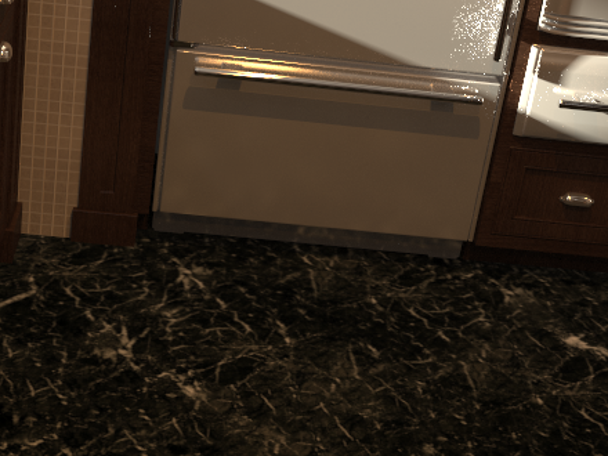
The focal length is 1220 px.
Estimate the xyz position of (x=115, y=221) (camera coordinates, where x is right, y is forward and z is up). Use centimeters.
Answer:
(-52, 335, 2)

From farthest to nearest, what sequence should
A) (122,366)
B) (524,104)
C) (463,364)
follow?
(524,104) > (463,364) > (122,366)

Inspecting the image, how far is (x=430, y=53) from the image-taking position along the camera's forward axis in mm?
3220

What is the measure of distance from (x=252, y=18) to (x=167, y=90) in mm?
303

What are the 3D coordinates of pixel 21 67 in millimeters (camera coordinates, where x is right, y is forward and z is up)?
(-723, 3079, 412)

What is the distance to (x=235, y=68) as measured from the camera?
3184 mm

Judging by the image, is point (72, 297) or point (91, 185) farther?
point (91, 185)

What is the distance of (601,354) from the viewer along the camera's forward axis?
10.6 feet

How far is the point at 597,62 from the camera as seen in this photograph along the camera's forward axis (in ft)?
10.7

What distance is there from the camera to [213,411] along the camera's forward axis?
2.74 metres

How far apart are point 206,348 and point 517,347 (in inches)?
32.3

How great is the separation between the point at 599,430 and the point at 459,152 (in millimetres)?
854

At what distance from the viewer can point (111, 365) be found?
2845 mm

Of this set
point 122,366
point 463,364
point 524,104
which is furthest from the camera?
point 524,104

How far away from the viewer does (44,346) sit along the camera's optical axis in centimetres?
288

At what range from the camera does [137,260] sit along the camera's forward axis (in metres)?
3.32

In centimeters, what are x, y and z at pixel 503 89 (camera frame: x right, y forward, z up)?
(54, 330, 38)

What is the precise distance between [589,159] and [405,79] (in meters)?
0.57

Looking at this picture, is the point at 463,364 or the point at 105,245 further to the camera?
the point at 105,245

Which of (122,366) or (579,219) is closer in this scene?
(122,366)

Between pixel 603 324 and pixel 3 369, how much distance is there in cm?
162

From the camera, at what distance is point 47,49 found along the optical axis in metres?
3.14

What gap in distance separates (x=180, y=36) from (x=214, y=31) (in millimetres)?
91
